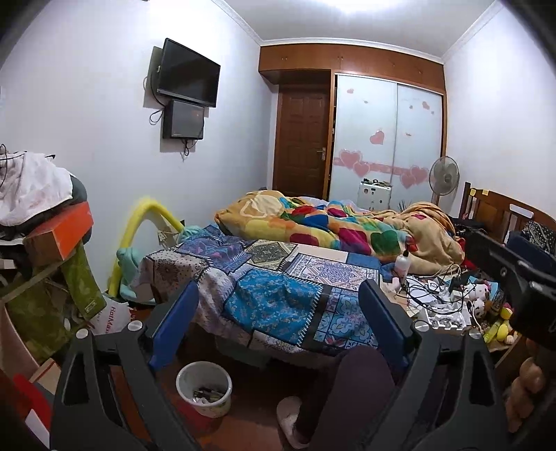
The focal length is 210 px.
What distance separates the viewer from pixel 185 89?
1.217 metres

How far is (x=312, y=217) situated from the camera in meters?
1.098

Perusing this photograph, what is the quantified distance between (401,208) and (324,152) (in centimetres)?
138.4

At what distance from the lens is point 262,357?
746 millimetres

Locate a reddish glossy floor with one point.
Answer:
[250,425]

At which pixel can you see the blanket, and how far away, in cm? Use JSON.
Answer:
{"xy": [334, 229], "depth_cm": 99.8}

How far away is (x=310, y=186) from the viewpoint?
10.558 feet

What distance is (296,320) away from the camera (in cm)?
57.1

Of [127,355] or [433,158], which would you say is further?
[433,158]

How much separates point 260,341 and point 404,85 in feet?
9.777

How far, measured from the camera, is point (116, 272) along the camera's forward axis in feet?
3.194

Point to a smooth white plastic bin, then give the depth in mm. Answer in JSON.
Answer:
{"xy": [204, 388], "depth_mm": 610}

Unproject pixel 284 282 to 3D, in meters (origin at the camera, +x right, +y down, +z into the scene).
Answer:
(0.018, 0.181, 0.646)

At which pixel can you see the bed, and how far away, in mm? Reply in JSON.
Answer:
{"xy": [288, 278], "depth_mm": 674}

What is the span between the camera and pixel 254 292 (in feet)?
1.999

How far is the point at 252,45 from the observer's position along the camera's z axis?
6.639ft

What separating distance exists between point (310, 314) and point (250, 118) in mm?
2537

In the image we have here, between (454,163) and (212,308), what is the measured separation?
2.428 m

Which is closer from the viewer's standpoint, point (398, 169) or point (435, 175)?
point (435, 175)

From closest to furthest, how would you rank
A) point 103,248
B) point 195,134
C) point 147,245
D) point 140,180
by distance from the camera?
point 103,248, point 140,180, point 147,245, point 195,134

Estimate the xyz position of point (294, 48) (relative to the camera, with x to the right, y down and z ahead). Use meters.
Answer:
(0.222, -2.339, 2.124)
